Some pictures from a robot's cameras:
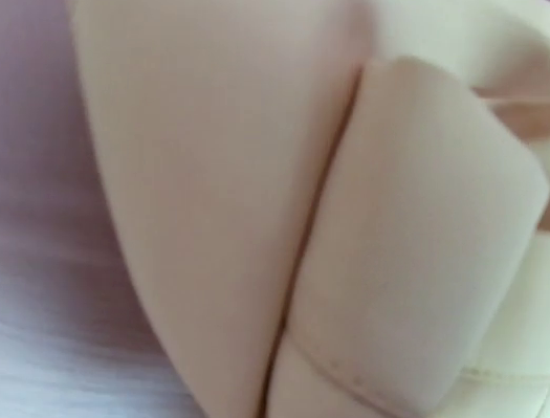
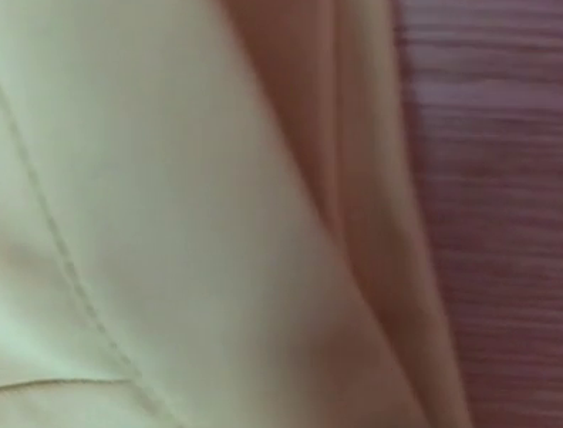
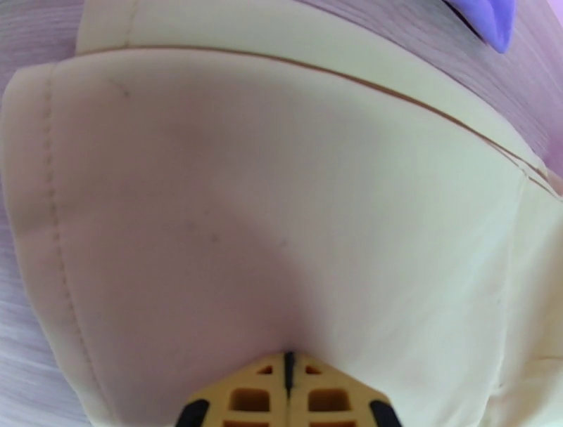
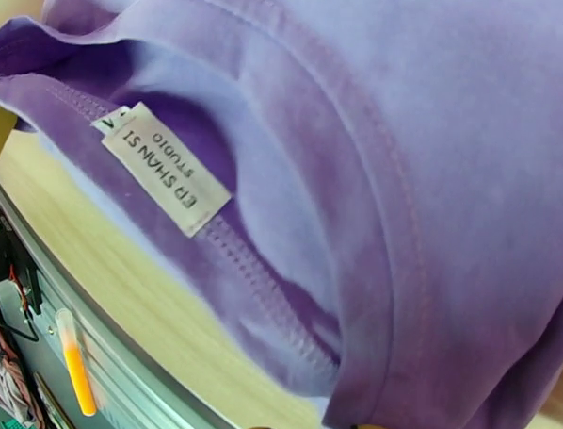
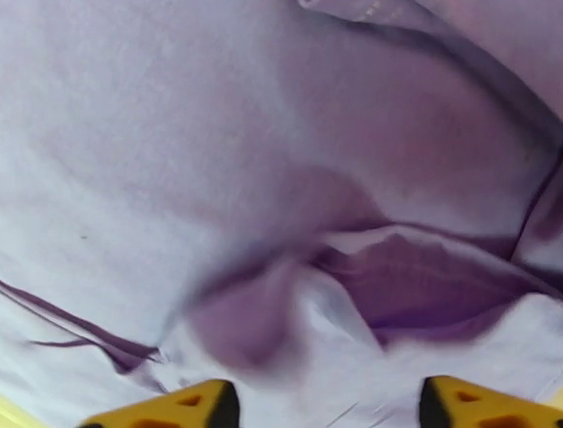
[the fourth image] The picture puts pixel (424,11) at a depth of 2.5 inches.
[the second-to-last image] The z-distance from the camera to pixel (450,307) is 2.8 inches.
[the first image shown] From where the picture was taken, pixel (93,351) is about 4.2 inches away.
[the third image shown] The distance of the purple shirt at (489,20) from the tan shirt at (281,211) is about 5.3 inches.
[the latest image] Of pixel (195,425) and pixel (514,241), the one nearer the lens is pixel (195,425).
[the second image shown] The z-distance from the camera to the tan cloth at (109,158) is 3.3 inches.
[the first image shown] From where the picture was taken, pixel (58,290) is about 4.0 inches away.
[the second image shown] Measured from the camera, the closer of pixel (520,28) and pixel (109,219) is pixel (520,28).
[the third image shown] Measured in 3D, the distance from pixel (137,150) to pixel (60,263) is 1.5 inches.
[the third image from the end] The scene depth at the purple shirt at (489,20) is 3.4 inches.
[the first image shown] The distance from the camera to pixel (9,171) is 3.6 inches.
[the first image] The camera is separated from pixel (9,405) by 3.9 inches.
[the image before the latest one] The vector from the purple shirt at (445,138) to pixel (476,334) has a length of 1.5 inches.
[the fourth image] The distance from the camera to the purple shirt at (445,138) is 2.7 inches.
